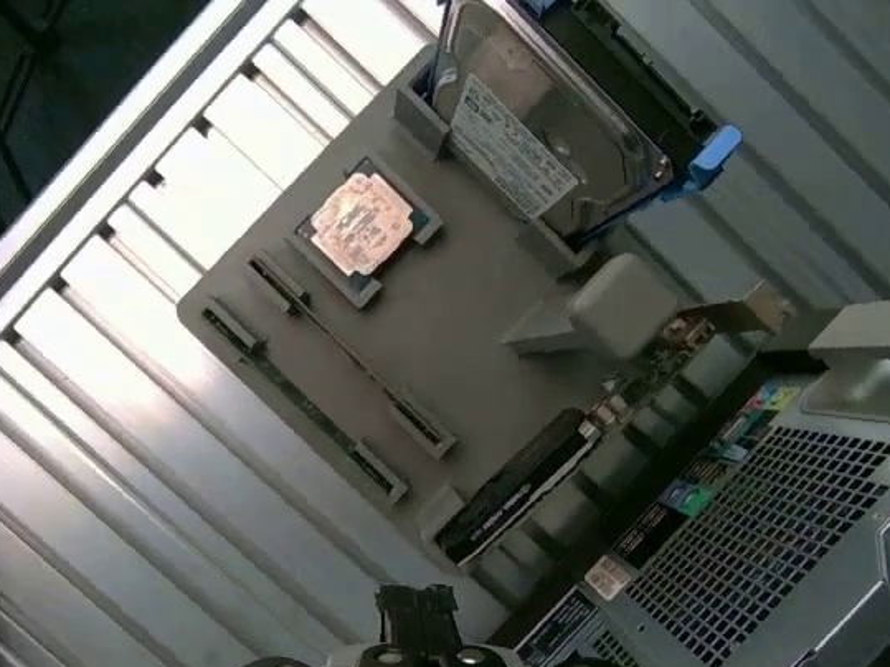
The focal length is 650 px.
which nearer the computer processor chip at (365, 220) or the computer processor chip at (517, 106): the computer processor chip at (517, 106)
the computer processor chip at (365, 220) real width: 0.049 meters
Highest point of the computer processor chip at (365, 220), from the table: 0.025 meters
